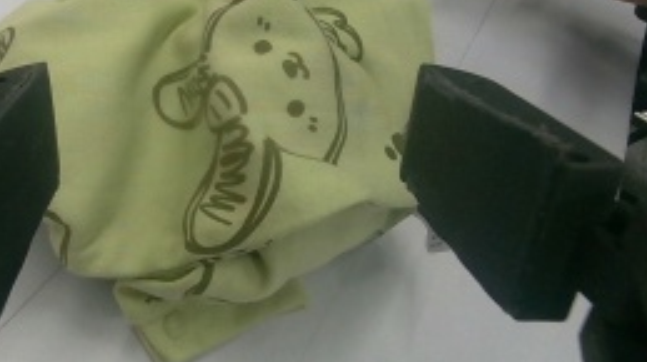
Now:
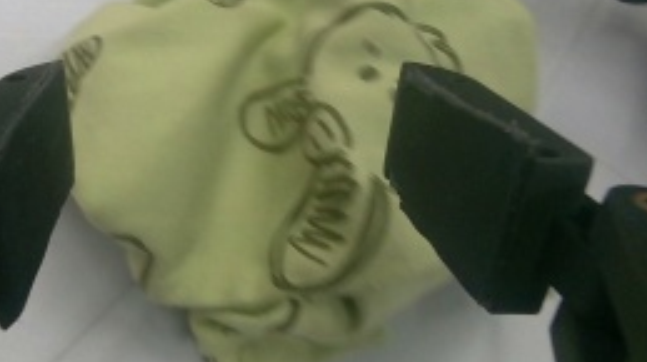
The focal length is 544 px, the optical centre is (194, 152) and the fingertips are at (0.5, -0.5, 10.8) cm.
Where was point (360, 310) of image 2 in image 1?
[267, 263]
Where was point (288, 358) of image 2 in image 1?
[213, 324]
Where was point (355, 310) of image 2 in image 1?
[263, 264]
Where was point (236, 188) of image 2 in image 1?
[151, 164]
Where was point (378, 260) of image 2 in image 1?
[273, 214]
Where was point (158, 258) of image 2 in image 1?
[75, 231]
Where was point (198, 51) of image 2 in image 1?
[109, 37]
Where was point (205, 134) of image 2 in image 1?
[118, 114]
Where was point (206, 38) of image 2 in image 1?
[117, 25]
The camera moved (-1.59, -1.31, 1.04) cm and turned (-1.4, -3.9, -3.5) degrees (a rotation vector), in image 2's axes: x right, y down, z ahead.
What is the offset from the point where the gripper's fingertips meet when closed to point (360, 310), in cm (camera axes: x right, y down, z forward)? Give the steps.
Same point in image 1: (267, 263)
Lens distortion: small
Corrected for the turn = (267, 263) rotated by (1.4, 3.9, 3.5) degrees = (298, 256)
Disparity in x = 298 − 360 = -62 px
Pixels from centre = 298 − 194 = 104 px
Depth = (focal length × move right − pixels from centre × move ahead) / disparity = (544 × (-1.59) − 104 × 1.04) / (-62) = (-864.96 − 108.16) / (-62) = -973.12 / (-62) = 15.7 cm
Right of the camera = (x − centre x) × depth / focal length = (360 − 194) × 15.7 / 544 = 4.8 cm
Down from the camera = (y − centre y) × depth / focal length = (310 − 152) × 15.7 / 544 = 4.6 cm
Offset = (right, down, depth) − fingertips = (4.8, 4.6, 15.7) − (0.5, -0.5, 10.8) = (4.3, 5.1, 4.9) cm
If I closed now, would that point be between the fingertips? no
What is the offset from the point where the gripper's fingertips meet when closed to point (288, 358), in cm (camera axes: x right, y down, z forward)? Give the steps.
Same point in image 1: (213, 324)
Lens distortion: small
Corrected for the turn = (213, 324) rotated by (1.4, 3.9, 3.5) degrees = (240, 312)
Disparity in x = 240 − 288 = -48 px
Pixels from centre = 240 − 194 = 46 px
Depth = (focal length × move right − pixels from centre × move ahead) / disparity = (544 × (-1.59) − 46 × 1.04) / (-48) = (-864.96 − 47.84) / (-48) = -912.8 / (-48) = 19.0 cm
Right of the camera = (x − centre x) × depth / focal length = (288 − 194) × 19.0 / 544 = 3.3 cm
Down from the camera = (y − centre y) × depth / focal length = (358 − 152) × 19.0 / 544 = 7.2 cm
Offset = (right, down, depth) − fingertips = (3.3, 7.2, 19.0) − (0.5, -0.5, 10.8) = (2.8, 7.7, 8.2) cm
If I closed now, would that point be between the fingertips? no
